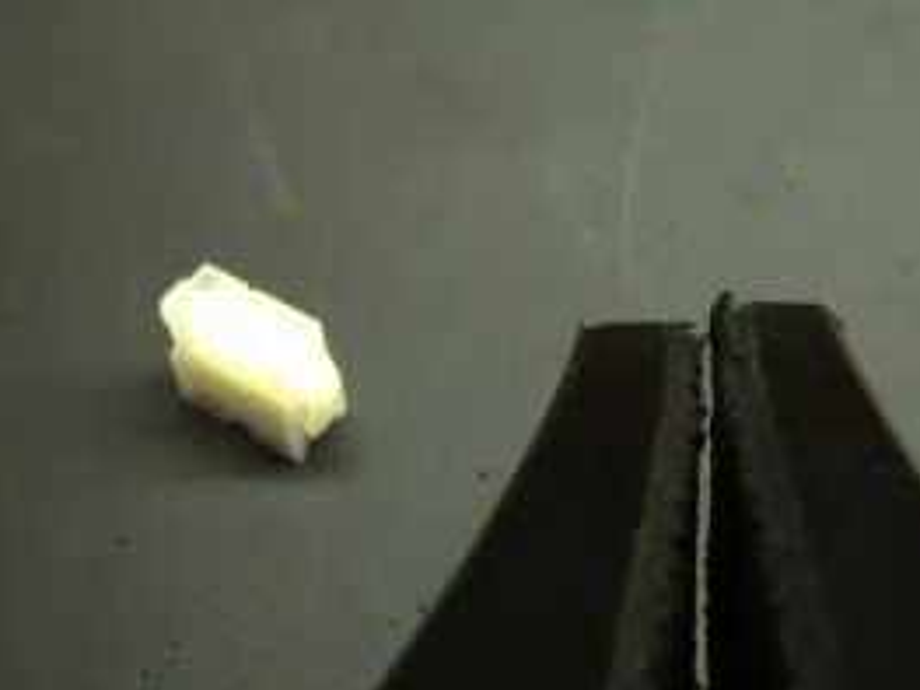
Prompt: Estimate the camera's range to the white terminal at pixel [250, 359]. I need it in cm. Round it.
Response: 33 centimeters

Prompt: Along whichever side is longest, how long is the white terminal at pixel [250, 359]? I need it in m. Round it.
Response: 0.03 meters

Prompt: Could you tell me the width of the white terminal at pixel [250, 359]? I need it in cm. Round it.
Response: 2 centimeters

